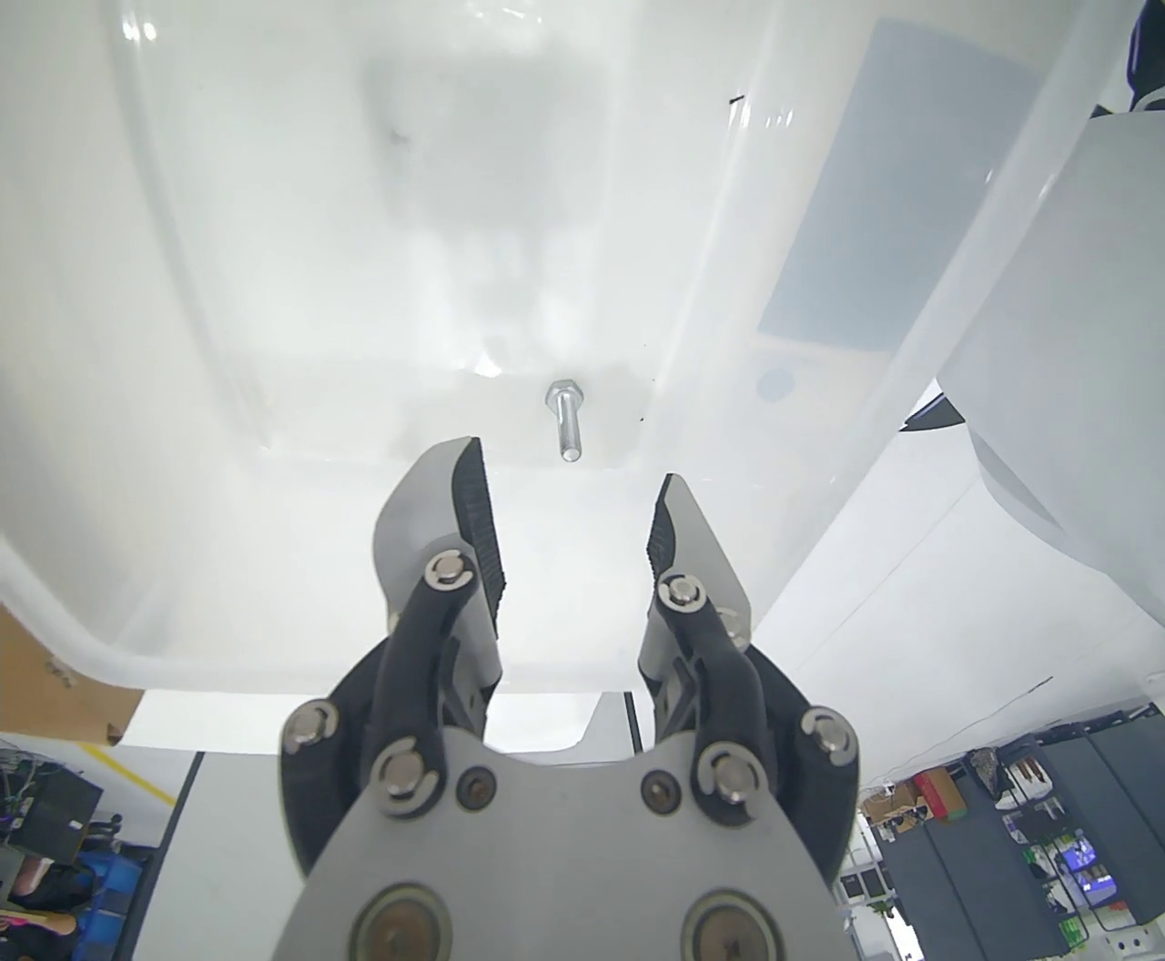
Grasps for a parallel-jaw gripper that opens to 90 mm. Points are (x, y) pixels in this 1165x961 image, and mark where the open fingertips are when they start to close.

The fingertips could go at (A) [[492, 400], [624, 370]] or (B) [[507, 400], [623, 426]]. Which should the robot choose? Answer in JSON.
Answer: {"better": "B", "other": "misses"}

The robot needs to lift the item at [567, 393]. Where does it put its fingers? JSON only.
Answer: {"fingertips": [[530, 404], [603, 420]]}

